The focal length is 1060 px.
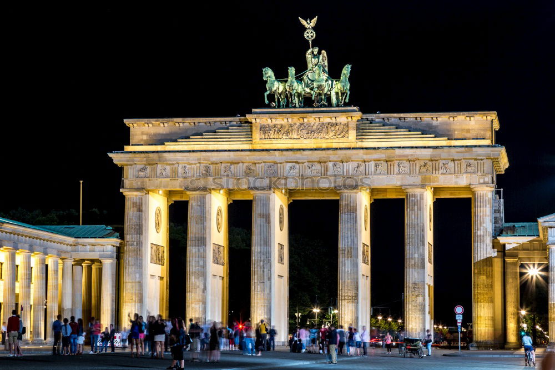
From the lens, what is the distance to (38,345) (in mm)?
76125

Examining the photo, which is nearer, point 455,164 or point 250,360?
point 250,360

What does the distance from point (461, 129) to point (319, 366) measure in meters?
33.3

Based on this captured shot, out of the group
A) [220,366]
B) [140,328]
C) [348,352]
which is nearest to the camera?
[220,366]

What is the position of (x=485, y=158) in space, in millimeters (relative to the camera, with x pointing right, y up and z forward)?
(15414, 1955, 78312)

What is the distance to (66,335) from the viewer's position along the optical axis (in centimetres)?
5475

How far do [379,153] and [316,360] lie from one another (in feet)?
85.5

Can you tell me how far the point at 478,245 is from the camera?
78500mm

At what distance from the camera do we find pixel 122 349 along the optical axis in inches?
2680

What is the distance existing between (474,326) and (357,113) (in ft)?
59.4

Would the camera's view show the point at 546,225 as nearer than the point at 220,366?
No

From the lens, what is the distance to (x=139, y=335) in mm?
55062

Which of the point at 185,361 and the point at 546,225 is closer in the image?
the point at 185,361

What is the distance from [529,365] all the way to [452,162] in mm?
27751

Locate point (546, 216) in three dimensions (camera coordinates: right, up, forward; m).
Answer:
(17.81, -2.11, 69.81)

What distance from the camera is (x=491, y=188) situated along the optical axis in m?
78.4

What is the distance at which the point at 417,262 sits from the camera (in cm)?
7950

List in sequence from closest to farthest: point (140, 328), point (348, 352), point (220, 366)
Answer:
point (220, 366) → point (140, 328) → point (348, 352)

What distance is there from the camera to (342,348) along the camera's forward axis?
222 feet

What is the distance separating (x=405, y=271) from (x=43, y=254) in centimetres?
2736

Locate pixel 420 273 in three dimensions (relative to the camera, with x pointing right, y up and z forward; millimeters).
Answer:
(10733, -6649, 79312)

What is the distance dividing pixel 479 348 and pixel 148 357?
106ft

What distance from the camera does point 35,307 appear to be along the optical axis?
260 feet
